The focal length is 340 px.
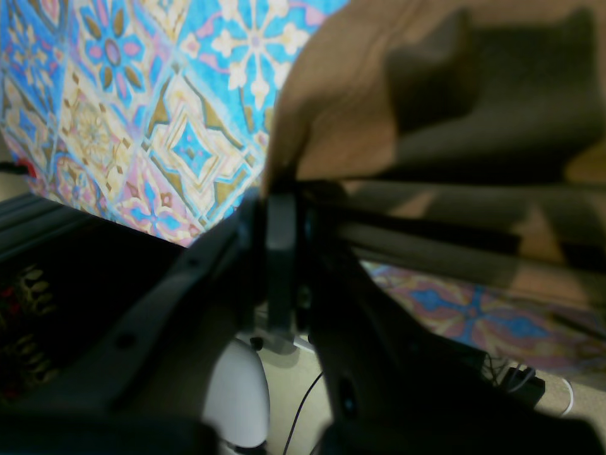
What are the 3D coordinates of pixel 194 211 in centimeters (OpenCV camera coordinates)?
(-8.5, -1.3, 26.3)

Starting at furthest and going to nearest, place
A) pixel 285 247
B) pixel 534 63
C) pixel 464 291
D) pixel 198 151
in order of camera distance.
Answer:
pixel 198 151
pixel 464 291
pixel 534 63
pixel 285 247

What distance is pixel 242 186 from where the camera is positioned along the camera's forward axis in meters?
0.23

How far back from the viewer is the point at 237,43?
7.24 inches

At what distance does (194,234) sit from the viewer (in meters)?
0.28

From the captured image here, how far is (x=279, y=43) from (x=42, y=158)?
0.33 m

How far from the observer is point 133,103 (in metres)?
0.25

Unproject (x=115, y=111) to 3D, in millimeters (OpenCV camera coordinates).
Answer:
(-149, -92, 260)

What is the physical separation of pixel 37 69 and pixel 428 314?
0.37 m

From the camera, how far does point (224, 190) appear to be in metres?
0.24

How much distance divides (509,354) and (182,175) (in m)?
0.23

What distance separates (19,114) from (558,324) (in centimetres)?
48.0

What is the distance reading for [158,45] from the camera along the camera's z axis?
211 millimetres

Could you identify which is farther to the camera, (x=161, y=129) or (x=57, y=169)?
(x=57, y=169)

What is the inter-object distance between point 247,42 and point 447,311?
180 mm

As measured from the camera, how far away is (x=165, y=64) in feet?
0.70

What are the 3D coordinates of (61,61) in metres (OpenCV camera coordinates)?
(-0.199, -0.137, 0.267)

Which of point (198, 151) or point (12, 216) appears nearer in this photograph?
point (198, 151)

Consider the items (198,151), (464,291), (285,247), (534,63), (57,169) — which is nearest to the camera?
(285,247)

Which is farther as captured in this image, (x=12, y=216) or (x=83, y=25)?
(x=12, y=216)

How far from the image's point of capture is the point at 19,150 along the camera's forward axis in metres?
0.38

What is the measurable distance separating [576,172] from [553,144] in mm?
13

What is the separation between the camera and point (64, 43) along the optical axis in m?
0.26
